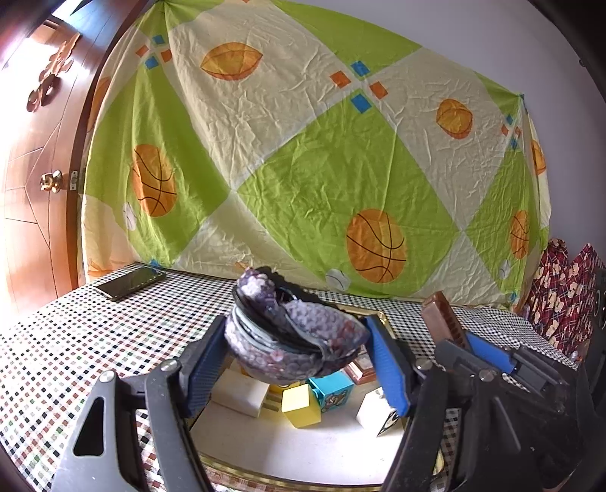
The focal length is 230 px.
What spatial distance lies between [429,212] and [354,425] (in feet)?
1.54

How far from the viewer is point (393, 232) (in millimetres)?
474

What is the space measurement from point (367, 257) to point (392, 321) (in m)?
0.15

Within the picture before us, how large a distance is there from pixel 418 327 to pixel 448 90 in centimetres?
61.0

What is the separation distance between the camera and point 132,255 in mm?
479

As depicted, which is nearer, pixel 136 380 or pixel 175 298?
pixel 136 380

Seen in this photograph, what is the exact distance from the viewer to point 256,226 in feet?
1.58

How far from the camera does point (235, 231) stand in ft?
1.58

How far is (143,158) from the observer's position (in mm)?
398

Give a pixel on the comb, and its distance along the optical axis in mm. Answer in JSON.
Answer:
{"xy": [441, 318], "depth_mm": 137}

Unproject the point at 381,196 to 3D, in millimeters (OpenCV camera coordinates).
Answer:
(180, -130, 453)

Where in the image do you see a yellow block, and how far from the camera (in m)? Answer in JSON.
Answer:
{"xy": [300, 405], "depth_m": 0.164}

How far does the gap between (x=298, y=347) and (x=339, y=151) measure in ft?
1.42

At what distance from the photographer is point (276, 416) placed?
0.18m

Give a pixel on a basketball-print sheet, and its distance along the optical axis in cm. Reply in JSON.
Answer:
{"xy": [303, 170], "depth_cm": 43.7}

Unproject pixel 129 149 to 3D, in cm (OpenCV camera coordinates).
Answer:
(-39.0, -25.5, 39.3)

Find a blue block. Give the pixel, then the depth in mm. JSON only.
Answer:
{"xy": [333, 388], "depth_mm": 193}

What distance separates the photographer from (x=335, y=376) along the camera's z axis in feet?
0.69

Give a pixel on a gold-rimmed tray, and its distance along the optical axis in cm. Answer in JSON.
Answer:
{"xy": [295, 454], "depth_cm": 13.9}

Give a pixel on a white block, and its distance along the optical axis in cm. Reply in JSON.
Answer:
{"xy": [242, 392], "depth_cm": 18.0}

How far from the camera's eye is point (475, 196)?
45.9 centimetres

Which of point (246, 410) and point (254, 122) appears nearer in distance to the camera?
point (246, 410)

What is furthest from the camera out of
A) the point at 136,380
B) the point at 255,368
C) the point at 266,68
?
the point at 266,68
